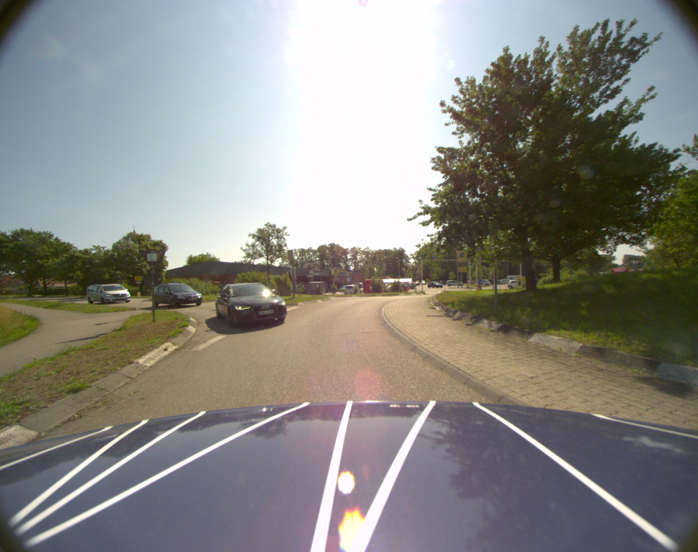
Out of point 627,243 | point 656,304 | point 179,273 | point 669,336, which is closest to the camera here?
point 669,336

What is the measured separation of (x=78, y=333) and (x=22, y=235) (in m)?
76.7

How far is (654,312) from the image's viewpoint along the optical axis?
5830mm

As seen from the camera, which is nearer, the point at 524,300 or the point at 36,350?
the point at 36,350

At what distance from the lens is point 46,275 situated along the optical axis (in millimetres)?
50328

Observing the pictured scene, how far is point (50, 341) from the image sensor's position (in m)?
7.91

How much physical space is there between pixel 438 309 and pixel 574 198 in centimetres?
512

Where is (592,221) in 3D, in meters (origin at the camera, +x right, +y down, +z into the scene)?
(6.79, -1.59, 6.88)

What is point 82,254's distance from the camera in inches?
1588

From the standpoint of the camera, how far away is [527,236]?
1020 cm

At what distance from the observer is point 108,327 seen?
399 inches

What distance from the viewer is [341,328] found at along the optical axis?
24.9ft

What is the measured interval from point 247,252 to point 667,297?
61.9 ft

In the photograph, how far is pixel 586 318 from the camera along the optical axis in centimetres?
633

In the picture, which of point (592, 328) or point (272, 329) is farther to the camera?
point (272, 329)

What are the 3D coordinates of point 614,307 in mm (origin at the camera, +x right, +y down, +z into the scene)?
(7199, 794, 6673)

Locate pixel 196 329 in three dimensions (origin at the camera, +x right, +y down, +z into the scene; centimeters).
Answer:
(-574, 188, 914)

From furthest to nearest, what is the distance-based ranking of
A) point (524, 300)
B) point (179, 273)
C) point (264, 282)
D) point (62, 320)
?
point (179, 273) → point (264, 282) → point (62, 320) → point (524, 300)

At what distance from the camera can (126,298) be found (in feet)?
76.5

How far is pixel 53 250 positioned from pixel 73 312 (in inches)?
2136

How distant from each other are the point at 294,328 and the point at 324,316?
2.30 meters

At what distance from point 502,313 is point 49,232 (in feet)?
264

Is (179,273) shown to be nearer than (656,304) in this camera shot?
No
